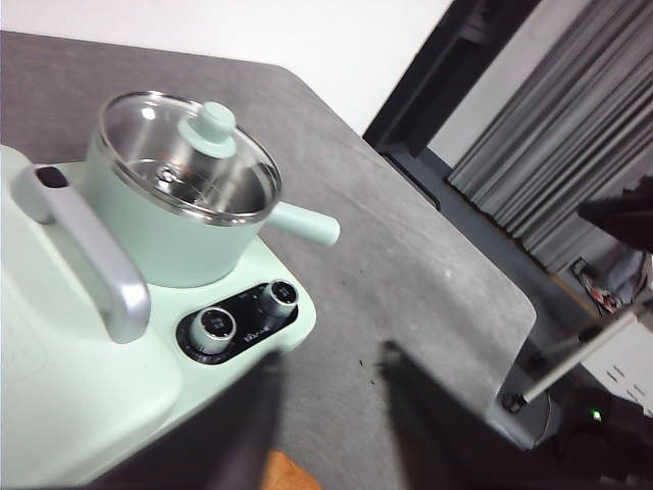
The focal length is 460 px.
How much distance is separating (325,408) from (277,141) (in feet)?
1.63

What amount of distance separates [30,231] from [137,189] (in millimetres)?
75

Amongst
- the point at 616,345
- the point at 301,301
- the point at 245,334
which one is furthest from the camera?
the point at 616,345

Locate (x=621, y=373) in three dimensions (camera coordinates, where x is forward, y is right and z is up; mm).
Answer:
(1784, 1102, -490)

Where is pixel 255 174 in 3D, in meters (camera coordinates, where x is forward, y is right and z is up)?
(0.444, -0.075, 0.068)

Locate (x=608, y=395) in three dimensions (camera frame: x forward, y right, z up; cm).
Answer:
(39.4, 23.2, -12.7)

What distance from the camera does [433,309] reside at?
0.70 m

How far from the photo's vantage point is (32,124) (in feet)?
1.70

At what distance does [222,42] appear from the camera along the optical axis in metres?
0.91

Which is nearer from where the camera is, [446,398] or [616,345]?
[446,398]

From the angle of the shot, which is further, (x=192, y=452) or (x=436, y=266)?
(x=436, y=266)

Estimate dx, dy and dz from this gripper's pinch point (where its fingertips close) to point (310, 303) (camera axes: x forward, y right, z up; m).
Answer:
(0.357, -0.025, -0.031)

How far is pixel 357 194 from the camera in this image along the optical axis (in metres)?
0.84

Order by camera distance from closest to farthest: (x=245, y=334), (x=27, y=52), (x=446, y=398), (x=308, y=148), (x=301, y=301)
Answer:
1. (x=446, y=398)
2. (x=245, y=334)
3. (x=301, y=301)
4. (x=27, y=52)
5. (x=308, y=148)

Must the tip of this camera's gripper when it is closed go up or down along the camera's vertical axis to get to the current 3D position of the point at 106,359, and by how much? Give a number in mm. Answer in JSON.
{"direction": "down", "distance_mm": 40}

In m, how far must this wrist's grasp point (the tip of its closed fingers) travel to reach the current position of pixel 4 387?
0.22

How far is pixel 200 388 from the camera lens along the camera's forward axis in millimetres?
342

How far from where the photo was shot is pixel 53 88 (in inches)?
22.79

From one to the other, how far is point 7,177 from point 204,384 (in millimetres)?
211

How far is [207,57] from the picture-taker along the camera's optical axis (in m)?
0.90

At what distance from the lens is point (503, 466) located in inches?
2.75

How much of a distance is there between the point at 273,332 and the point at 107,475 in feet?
0.55

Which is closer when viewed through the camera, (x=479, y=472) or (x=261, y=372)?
(x=479, y=472)

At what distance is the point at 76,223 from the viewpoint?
29.9 centimetres

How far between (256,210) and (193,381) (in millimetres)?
151

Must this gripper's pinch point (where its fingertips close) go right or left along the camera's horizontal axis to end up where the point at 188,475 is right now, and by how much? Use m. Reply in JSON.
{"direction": "left", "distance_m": 0.023}

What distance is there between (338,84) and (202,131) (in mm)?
1042
